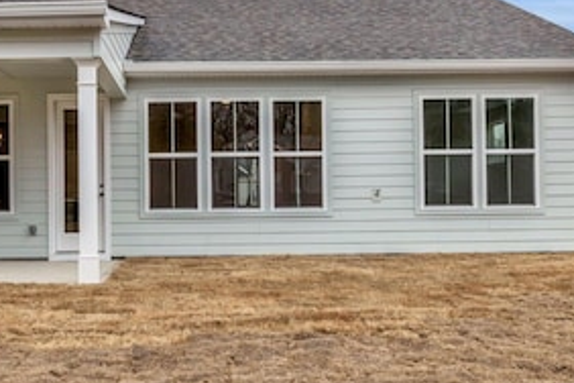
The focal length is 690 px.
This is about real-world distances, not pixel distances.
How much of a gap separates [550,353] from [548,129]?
6337 mm

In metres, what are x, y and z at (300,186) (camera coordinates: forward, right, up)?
(9.76, 0.15, 0.07)

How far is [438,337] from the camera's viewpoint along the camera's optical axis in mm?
4738

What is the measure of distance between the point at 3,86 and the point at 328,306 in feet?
19.2

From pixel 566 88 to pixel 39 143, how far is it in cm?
731

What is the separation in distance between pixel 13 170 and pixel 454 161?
20.1 ft

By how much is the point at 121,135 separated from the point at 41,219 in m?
1.61

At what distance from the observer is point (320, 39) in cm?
1018

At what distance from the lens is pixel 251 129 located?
9657 millimetres

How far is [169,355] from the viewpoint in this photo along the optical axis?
411 cm

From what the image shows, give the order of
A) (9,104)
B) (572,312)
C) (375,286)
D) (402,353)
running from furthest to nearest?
(9,104)
(375,286)
(572,312)
(402,353)

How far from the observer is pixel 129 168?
9375 millimetres

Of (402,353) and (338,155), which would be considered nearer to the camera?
(402,353)

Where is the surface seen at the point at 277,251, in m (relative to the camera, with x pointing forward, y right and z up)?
(9.67, -0.15, -0.83)

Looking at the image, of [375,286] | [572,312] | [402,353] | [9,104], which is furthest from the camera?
[9,104]

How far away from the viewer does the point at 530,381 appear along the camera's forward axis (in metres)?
3.76

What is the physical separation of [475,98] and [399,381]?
23.0ft

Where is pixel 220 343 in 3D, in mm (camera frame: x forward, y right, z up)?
(4444, -436, -979)

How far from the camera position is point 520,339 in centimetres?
475

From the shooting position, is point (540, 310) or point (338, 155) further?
point (338, 155)

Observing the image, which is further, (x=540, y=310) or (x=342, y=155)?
(x=342, y=155)

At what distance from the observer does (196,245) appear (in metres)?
9.52

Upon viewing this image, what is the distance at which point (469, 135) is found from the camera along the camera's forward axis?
1001cm
